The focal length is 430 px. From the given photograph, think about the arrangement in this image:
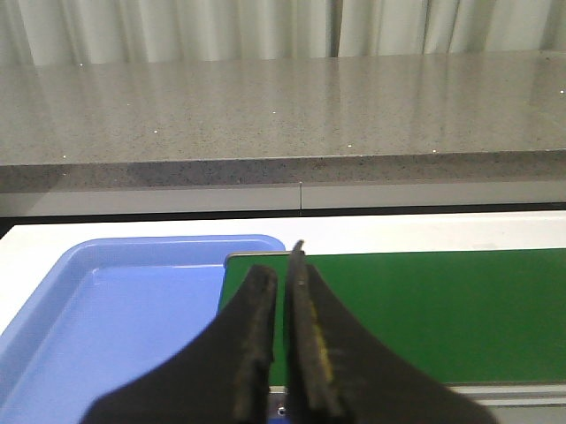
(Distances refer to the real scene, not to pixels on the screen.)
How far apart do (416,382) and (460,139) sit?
24.12 inches

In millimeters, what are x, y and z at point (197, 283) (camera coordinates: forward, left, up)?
(499, 99, -105)

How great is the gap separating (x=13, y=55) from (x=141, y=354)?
1075 mm

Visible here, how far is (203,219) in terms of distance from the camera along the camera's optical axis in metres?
0.631

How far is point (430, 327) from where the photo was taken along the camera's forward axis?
1.134 ft

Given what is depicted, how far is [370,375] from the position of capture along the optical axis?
6.7 cm

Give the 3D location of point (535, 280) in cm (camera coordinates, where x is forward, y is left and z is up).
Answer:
(38.7, -22.2, -7.8)

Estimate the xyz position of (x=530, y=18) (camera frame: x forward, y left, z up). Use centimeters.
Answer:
(107.7, -60.7, 43.0)

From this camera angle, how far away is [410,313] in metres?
0.360

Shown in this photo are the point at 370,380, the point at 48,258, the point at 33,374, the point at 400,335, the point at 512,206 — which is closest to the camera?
the point at 370,380

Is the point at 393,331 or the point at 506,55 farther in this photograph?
the point at 506,55

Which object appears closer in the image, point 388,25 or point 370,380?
point 370,380

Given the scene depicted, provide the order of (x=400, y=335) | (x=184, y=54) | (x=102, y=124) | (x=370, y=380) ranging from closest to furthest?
(x=370, y=380) < (x=400, y=335) < (x=102, y=124) < (x=184, y=54)

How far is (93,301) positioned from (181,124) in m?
0.330

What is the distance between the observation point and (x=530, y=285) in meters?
0.381

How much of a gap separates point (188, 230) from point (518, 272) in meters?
0.402

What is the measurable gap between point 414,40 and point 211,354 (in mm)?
1147

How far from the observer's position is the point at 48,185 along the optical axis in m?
0.603

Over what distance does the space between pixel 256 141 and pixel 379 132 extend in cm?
18.8

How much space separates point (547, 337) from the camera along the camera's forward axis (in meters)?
0.330

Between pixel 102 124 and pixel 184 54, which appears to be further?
pixel 184 54

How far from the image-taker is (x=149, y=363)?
40.3 cm

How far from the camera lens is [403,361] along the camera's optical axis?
7.1 cm
